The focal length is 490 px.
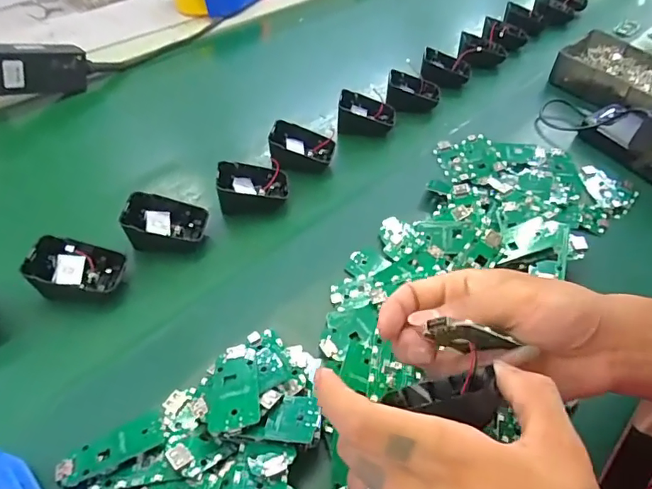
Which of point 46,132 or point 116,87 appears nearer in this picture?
point 46,132

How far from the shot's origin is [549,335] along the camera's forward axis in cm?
25.6

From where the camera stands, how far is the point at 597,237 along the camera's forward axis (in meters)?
0.47

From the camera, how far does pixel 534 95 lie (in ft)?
2.09

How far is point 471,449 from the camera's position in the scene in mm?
203

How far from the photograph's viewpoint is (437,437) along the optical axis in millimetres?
205

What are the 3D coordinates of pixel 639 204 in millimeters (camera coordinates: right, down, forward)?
(338, -43, 502)

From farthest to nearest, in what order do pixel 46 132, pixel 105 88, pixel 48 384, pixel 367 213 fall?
pixel 105 88
pixel 46 132
pixel 367 213
pixel 48 384

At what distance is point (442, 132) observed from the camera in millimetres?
576

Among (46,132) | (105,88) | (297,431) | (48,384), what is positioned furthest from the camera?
(105,88)

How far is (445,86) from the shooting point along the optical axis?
622mm

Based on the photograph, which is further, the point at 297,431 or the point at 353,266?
the point at 353,266

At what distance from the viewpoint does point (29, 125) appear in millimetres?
590

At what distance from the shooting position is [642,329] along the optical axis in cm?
27.2

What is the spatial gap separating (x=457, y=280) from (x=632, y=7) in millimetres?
1044

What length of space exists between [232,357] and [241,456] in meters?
0.07

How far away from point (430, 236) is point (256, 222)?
0.17 m

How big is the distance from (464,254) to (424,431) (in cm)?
23.8

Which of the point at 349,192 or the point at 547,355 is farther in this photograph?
the point at 349,192

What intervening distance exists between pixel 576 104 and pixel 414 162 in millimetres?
251

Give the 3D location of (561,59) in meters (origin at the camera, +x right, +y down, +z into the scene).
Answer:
(0.317, -0.249, 0.625)

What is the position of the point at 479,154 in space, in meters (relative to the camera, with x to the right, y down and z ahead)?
(0.172, -0.100, 0.527)

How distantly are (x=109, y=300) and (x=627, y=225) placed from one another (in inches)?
19.63
